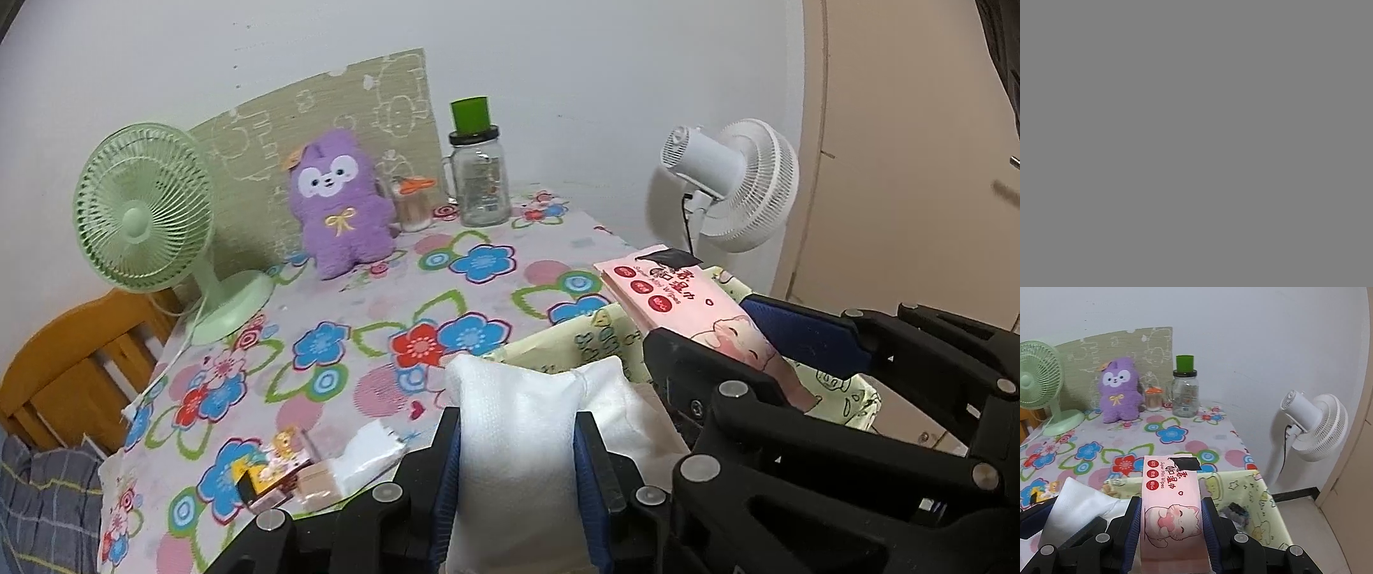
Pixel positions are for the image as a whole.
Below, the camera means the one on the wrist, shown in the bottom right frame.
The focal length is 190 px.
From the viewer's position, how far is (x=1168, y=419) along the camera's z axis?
0.571 meters

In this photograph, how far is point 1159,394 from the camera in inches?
23.72

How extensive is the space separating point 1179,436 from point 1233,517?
0.301 m

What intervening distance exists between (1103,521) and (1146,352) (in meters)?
0.608

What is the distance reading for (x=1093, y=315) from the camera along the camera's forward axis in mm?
494

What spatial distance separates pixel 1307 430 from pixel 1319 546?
2.779ft

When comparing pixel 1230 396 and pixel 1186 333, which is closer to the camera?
pixel 1186 333

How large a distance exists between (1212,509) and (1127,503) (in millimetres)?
68

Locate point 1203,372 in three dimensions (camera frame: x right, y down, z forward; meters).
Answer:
(0.031, -0.213, 0.671)

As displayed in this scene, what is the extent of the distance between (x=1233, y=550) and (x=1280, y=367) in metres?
0.776

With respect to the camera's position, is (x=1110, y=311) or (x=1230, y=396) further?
(x=1230, y=396)

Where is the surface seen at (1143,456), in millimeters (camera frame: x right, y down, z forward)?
(-118, 58, 406)

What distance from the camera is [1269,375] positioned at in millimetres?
707

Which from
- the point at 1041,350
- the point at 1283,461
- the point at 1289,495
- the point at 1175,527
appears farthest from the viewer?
the point at 1289,495

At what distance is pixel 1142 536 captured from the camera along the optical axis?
9.5 cm

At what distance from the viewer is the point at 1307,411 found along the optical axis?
599 millimetres

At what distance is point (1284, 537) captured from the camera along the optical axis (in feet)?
0.486

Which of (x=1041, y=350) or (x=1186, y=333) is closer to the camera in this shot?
(x=1041, y=350)

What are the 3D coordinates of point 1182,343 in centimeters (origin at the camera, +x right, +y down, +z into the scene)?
(-4.1, -30.7, 60.8)

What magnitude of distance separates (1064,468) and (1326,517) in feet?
5.023

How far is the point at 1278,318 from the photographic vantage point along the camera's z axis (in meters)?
0.593

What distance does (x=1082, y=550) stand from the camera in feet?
0.181

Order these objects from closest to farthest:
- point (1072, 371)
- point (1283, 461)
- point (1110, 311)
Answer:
point (1110, 311) → point (1072, 371) → point (1283, 461)
